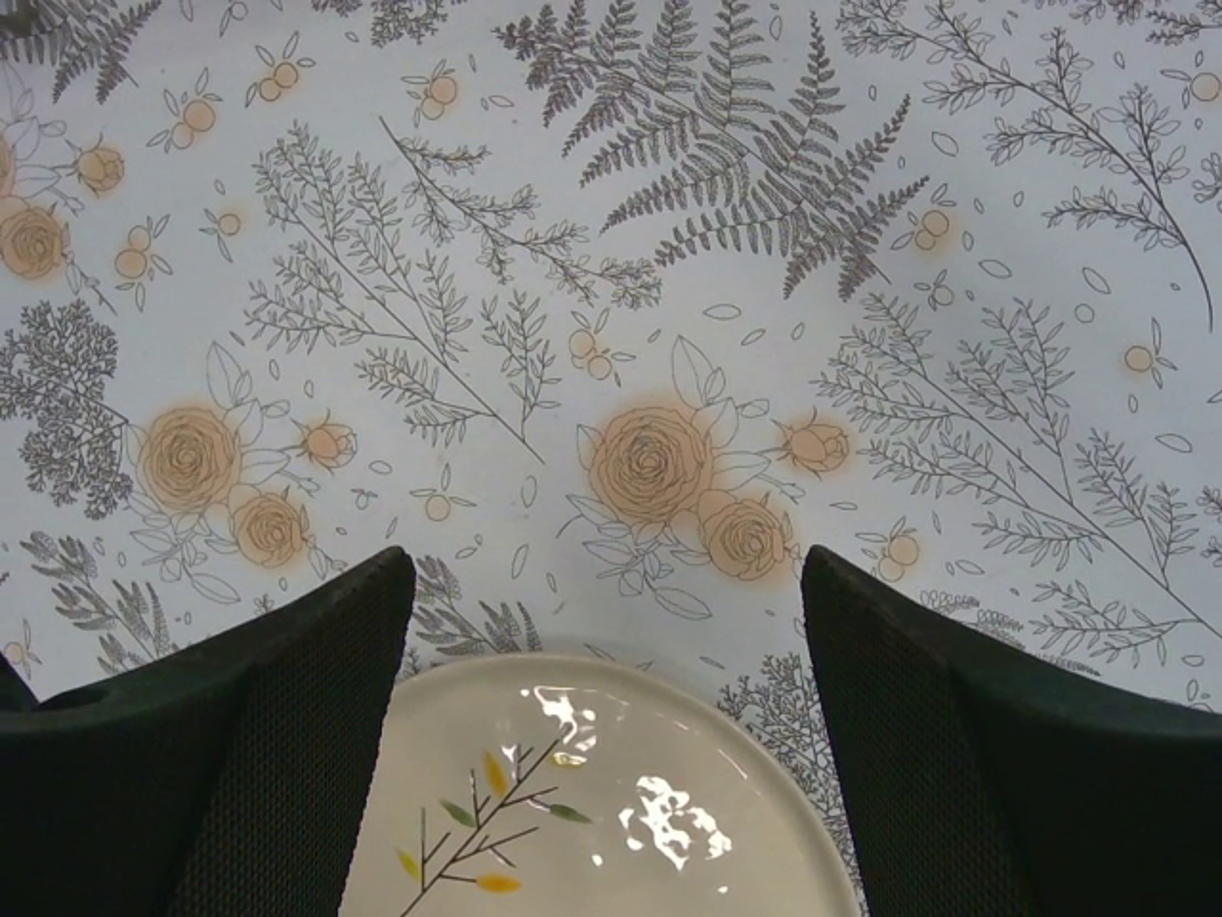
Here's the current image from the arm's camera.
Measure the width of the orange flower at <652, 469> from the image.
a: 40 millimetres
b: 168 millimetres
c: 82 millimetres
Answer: a
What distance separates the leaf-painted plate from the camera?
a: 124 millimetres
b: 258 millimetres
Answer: b
